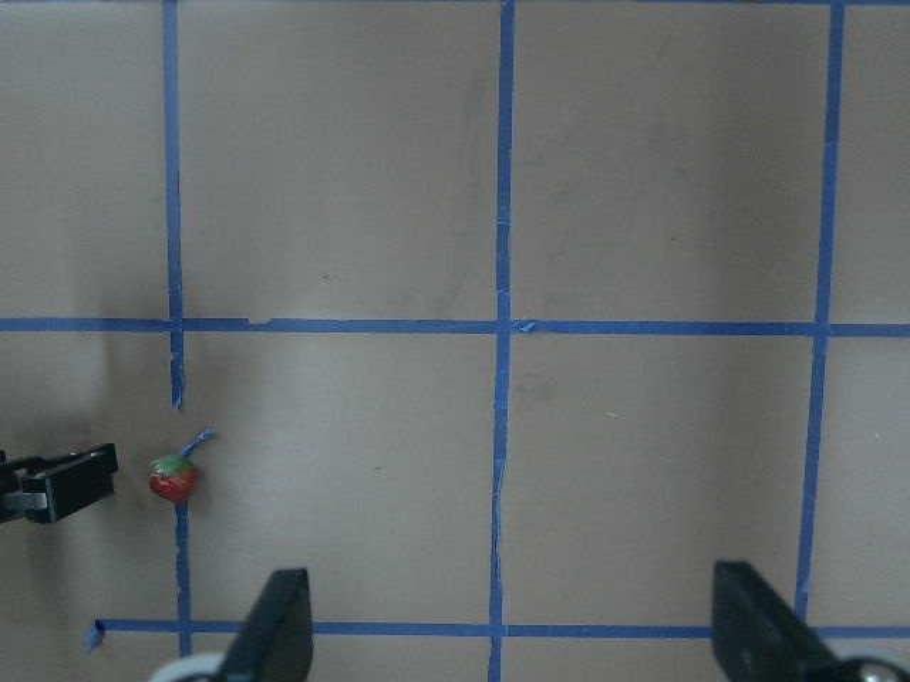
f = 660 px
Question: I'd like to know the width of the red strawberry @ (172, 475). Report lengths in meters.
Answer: I'd say 0.032 m.

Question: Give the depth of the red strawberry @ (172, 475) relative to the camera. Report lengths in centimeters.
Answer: The red strawberry @ (172, 475) sits about 47.7 cm away.

